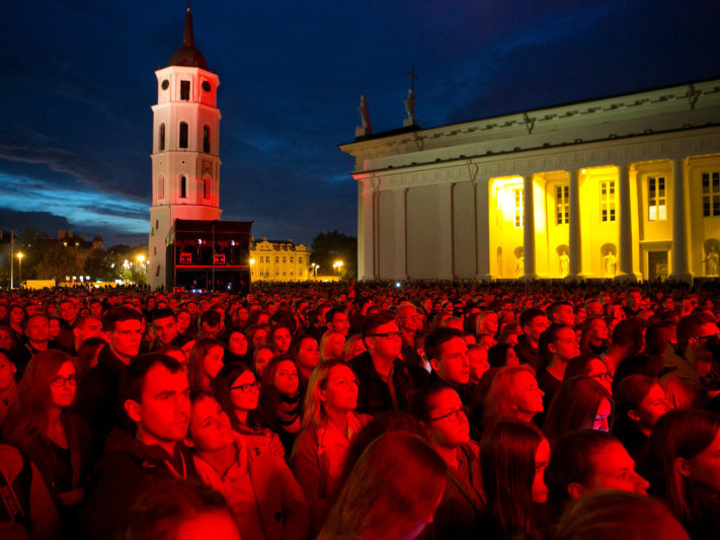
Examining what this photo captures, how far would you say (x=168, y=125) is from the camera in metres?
66.2

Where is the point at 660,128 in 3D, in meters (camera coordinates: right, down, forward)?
(18.69, -8.82, 35.22)

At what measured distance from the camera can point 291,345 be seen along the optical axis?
6995 mm

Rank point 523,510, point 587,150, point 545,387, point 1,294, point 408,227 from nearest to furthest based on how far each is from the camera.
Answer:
point 523,510 < point 545,387 < point 1,294 < point 587,150 < point 408,227

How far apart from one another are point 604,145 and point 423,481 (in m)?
38.5

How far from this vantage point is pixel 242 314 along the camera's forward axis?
474 inches

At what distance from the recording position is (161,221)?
6533cm

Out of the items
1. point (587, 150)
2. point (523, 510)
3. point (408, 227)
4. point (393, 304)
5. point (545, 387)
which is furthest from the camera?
point (408, 227)

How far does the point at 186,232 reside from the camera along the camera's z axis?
35214mm

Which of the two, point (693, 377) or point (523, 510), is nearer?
point (523, 510)

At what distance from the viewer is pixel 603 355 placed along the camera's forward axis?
6.81 meters

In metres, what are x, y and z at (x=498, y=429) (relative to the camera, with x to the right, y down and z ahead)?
(0.73, 0.83, 2.95)

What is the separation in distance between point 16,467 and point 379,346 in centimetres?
330

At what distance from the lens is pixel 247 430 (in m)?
3.81

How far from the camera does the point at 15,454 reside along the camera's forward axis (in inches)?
122

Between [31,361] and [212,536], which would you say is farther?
[31,361]

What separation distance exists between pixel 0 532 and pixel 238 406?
71.2 inches

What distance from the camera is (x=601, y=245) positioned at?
136 ft

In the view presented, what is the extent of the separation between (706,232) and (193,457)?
40931mm

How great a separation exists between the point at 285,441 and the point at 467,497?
8.13 ft

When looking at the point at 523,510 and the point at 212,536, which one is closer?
the point at 212,536

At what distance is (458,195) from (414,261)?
672 cm

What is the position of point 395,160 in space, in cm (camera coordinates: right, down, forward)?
(302, -935, 4792)
